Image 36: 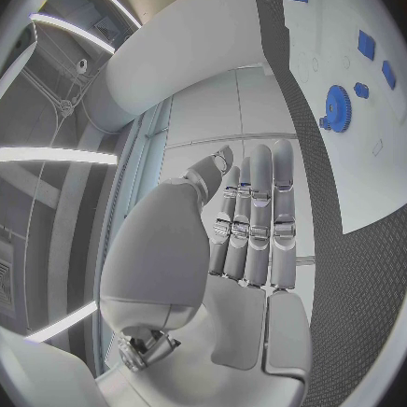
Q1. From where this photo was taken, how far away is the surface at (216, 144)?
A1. Maybe 3.9 ft.

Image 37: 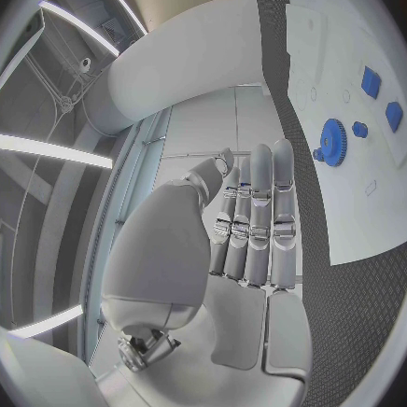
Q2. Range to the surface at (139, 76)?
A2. Somewhere near 3.4 ft.

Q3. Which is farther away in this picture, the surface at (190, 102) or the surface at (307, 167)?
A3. The surface at (190, 102).

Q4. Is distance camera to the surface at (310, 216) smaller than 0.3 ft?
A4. no

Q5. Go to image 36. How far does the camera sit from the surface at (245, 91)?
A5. 4.0 ft, roughly.

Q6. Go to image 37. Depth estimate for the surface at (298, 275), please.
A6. Estimated at 2.4 ft.

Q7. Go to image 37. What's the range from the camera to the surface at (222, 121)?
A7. 4.4 ft from the camera.

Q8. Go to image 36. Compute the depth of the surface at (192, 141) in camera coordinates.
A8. Somewhere near 4.2 ft.

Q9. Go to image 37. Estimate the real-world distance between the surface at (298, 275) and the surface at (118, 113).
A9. Approximately 8.1 ft.

